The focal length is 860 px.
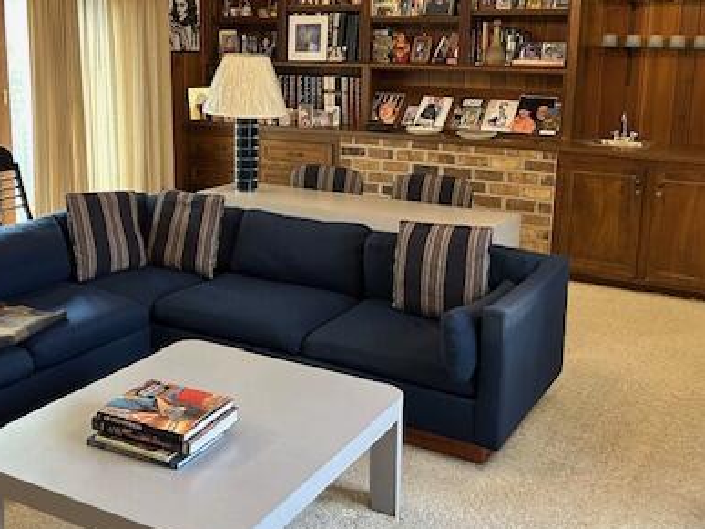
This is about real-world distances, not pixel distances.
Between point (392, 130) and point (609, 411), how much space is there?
2895mm

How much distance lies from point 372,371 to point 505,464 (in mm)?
576

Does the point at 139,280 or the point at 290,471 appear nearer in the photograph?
the point at 290,471

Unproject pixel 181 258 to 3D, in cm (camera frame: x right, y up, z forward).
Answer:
(-83, 3, 416)

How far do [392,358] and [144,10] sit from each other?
12.0ft

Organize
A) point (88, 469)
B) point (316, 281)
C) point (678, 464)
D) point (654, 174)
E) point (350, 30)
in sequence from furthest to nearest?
point (350, 30) > point (654, 174) > point (316, 281) > point (678, 464) > point (88, 469)

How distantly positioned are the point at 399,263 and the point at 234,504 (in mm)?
1678

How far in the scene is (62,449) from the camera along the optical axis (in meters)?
2.36

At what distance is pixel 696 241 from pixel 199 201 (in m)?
2.86

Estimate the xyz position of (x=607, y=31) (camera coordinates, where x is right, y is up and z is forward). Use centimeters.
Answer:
(164, 150, 559)

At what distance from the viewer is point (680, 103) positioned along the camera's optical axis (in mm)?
5513

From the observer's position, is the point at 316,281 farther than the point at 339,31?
No

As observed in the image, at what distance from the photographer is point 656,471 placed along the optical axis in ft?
10.5

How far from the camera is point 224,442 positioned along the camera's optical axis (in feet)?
7.99

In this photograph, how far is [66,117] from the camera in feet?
17.6

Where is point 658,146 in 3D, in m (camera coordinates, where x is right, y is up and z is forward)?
(1.88, 0.73, 5.41)

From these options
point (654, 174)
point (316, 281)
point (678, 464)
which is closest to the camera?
point (678, 464)

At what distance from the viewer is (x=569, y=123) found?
5472 millimetres

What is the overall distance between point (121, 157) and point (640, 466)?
13.0 ft

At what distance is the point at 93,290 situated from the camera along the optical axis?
12.4 ft

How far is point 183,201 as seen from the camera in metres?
4.22

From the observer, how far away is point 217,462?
2.33 meters

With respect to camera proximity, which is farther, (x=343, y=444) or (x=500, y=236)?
(x=500, y=236)
